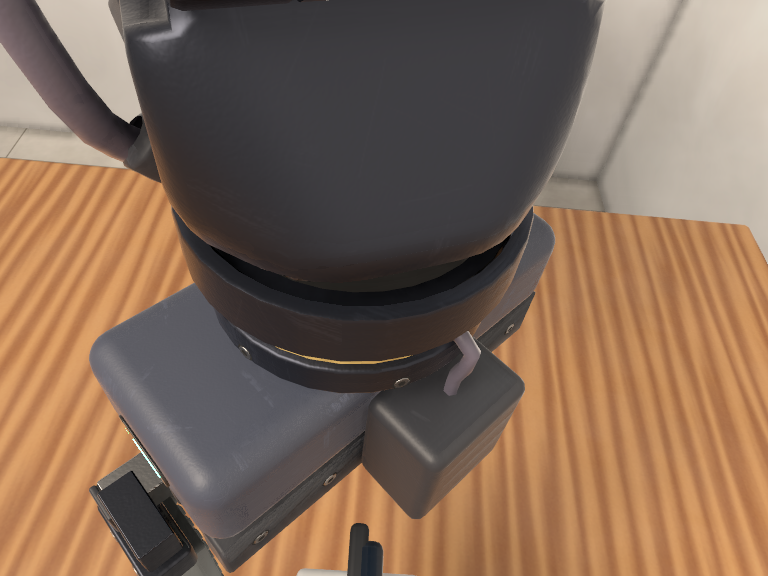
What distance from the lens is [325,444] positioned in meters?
0.124

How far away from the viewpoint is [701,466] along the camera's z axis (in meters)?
0.447

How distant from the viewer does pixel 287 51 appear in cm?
7.2

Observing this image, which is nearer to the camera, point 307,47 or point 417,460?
point 307,47

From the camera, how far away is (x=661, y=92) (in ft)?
5.067

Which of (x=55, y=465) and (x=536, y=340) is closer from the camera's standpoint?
(x=55, y=465)

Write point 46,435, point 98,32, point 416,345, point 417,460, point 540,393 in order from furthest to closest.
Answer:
point 98,32 > point 540,393 > point 46,435 > point 417,460 > point 416,345

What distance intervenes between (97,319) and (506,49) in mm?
479

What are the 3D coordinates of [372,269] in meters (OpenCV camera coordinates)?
(-0.002, -0.003, 0.089)

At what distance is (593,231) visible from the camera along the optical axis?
0.602 meters

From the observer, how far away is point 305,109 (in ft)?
0.247

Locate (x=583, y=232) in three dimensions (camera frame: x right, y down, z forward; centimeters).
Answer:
(20.6, -5.7, 60.0)

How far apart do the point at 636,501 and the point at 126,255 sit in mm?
469

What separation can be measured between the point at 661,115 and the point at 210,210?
1697 mm

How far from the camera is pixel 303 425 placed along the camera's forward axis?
0.373 ft

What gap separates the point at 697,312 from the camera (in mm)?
545

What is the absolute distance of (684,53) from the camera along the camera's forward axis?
1.445 m

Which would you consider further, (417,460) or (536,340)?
(536,340)

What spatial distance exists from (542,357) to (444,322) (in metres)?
0.422

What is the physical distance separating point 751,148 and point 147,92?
1.355 meters

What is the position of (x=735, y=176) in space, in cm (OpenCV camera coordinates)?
(72.8, -23.1, 120.5)

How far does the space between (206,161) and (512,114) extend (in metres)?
0.044

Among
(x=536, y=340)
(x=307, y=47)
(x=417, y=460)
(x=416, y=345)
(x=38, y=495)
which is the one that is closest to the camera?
(x=307, y=47)
